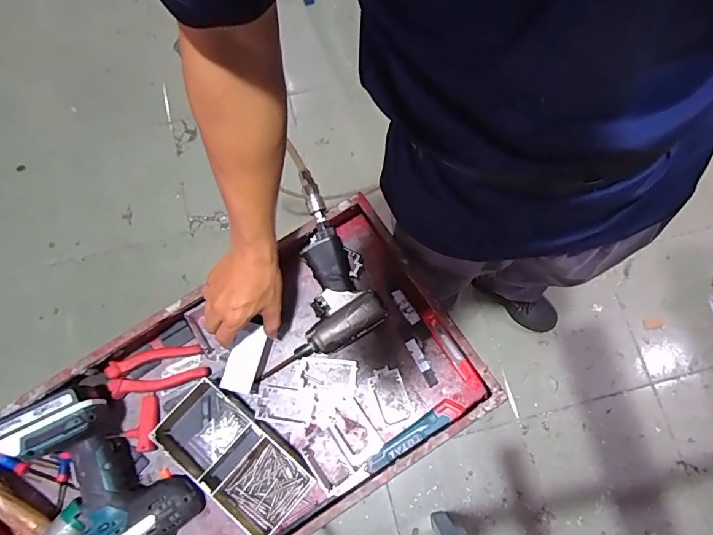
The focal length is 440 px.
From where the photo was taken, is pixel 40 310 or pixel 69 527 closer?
pixel 69 527

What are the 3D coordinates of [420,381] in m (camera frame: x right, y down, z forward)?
(0.092, 0.164, 0.614)

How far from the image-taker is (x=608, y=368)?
1231mm

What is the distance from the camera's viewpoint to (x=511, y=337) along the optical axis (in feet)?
4.15

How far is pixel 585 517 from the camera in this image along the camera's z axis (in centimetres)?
108.8

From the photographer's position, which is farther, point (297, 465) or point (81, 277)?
point (81, 277)

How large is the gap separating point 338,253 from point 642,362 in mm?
1084

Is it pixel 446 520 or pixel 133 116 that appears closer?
pixel 446 520

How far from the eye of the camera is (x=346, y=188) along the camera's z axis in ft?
4.92

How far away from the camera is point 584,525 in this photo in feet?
3.54

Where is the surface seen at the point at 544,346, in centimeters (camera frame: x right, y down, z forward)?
(54.7, 23.2, 125.0)

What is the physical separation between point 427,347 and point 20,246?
140.5 cm

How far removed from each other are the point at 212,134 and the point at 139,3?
1.59 meters

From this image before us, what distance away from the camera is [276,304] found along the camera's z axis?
55.7 centimetres

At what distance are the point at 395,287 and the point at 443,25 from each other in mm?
416

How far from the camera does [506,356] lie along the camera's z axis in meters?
1.25

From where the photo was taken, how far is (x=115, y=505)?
0.53 metres

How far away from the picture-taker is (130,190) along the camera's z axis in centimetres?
147.0

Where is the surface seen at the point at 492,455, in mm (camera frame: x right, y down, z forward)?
(378, 521, 1163)

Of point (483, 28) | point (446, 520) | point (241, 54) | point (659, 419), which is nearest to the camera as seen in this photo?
point (483, 28)

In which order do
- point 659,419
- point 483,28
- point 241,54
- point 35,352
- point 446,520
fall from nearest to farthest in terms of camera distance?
point 483,28, point 241,54, point 446,520, point 659,419, point 35,352

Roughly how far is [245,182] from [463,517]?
106.9 cm

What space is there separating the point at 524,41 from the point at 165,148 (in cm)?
146.1
